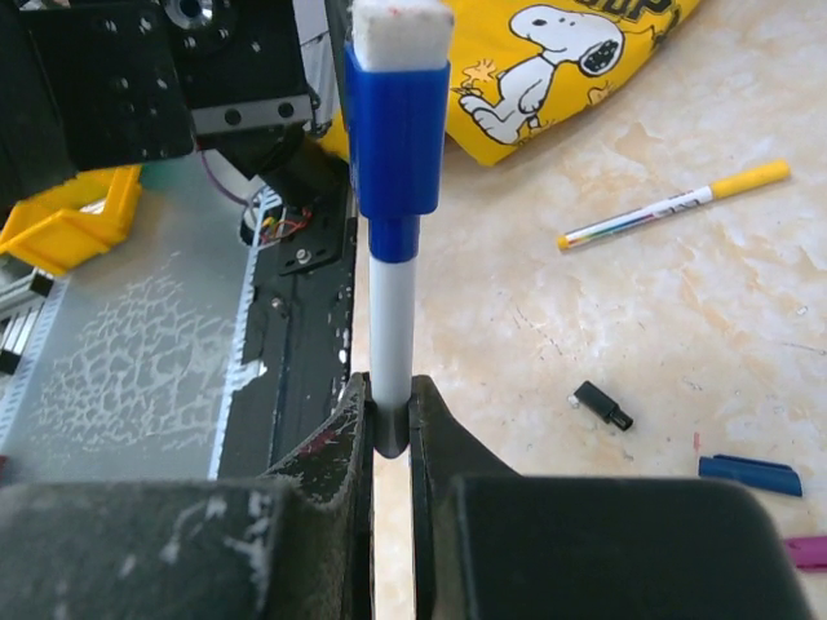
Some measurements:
<question>How far should the end effector advance along its axis to be level with the pen at (777,171)? [inches]</question>
<answer>Approximately 7.1 in.</answer>
<question>Robot, how far forward along the tool axis is the blue cap at (770,477) from your fingertips? [inches]</question>
<answer>Approximately 0.5 in.</answer>
<question>Sideways, where's the pen at (777,171) compared to the fingertips? [inches]</question>
<answer>Right 8.8 in.</answer>
<question>Where does the blue cap at (770,477) sit, left or right, with respect to the gripper?</question>
<answer>Right.</answer>
